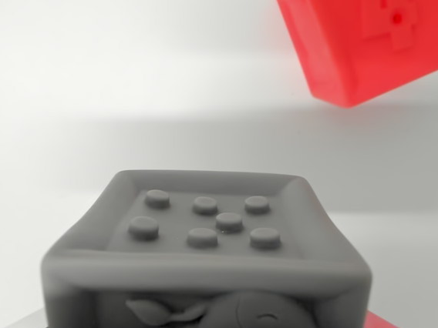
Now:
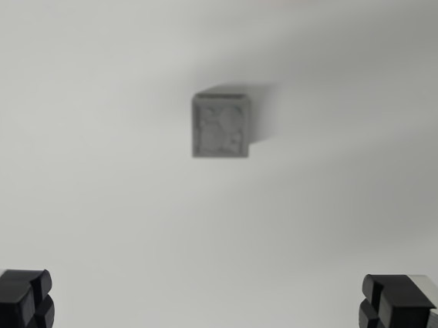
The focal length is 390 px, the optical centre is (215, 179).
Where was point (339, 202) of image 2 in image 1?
out of view
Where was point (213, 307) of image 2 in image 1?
out of view
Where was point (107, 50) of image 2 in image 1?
out of view
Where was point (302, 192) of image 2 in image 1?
out of view
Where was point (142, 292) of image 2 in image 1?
out of view
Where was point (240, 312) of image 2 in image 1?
out of view
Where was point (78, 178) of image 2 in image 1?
out of view
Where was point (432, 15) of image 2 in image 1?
out of view
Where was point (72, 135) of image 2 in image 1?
out of view
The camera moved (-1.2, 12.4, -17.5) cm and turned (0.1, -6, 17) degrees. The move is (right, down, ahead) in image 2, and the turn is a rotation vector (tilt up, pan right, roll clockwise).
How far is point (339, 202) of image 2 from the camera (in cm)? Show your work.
In image 1: out of view, so can't triangulate
Depth ≈ 43.4 cm
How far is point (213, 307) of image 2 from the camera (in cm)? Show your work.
In image 1: out of view, so can't triangulate
Depth ≈ 47.8 cm
